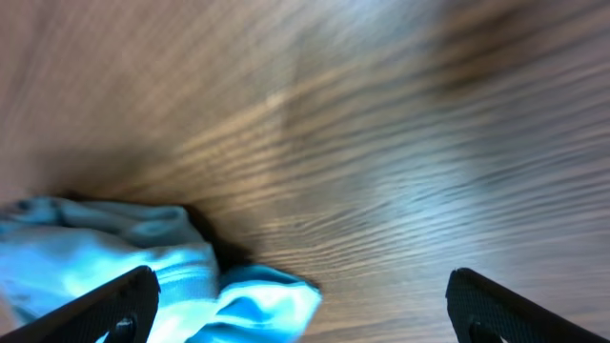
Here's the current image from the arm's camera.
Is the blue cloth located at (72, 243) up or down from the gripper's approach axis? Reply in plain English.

It's down in the gripper's frame.

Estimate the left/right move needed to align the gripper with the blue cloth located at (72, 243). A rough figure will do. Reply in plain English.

About 13 centimetres to the left, I think.

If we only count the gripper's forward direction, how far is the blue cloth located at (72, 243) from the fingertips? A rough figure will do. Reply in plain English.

7 centimetres more.

